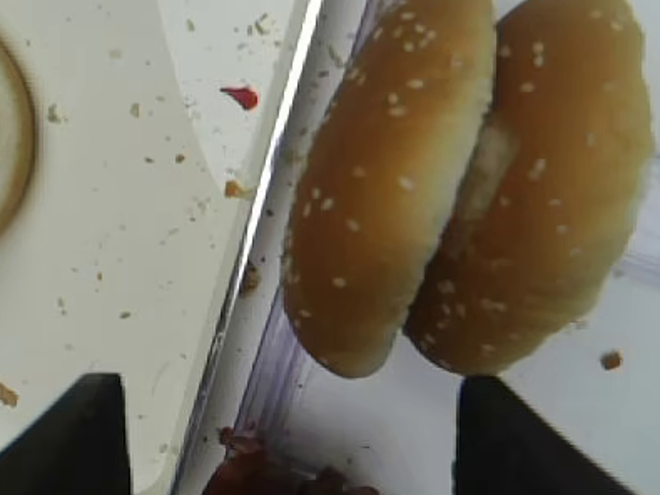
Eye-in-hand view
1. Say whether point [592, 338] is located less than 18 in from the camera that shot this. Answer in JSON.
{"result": true}
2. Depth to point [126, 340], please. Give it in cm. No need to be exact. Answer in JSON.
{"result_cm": 26}
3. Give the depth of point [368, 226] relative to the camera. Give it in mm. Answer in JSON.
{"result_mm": 143}
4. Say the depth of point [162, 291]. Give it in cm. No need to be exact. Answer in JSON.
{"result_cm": 26}
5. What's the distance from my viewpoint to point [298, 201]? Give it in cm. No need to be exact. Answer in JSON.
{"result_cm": 16}
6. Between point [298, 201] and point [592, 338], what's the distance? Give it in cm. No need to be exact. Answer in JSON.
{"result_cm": 12}
